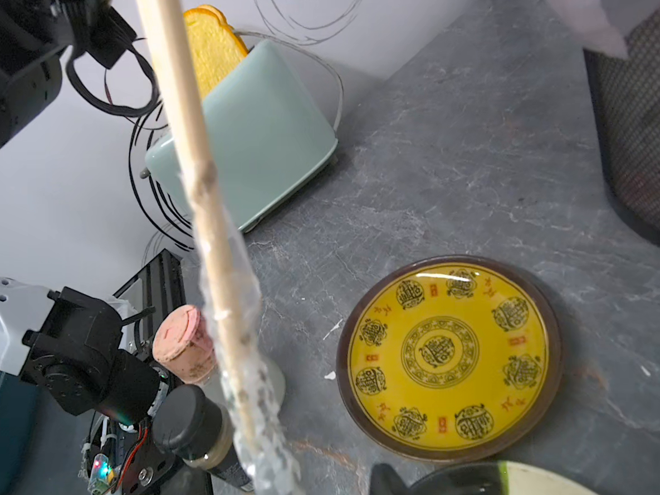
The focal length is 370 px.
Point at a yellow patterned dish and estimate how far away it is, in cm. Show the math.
Pixel: (448, 367)
Edges: (337, 358), (560, 358)
Size in pixels = 560 - 337 = 223 px
Real size ≈ 14.7 cm
Depth = focal length · real size / size in pixels = 370 · 14.7 / 223 = 24.4 cm
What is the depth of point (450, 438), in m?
0.233
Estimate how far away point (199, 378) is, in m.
0.281
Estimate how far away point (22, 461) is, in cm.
51.1
